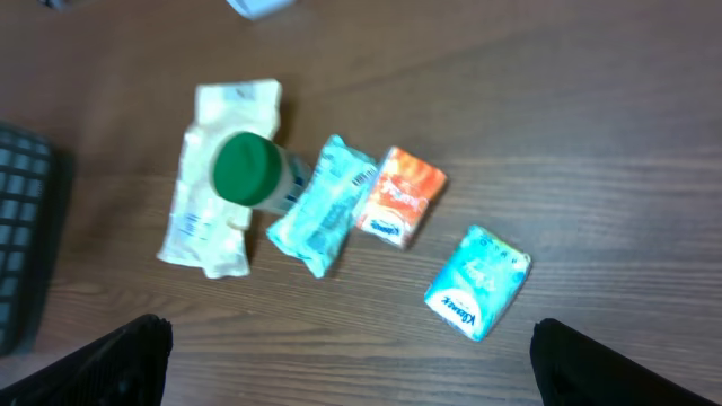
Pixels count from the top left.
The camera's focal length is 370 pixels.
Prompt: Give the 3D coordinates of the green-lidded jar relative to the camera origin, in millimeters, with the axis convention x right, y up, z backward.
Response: [-84, 24, -315]

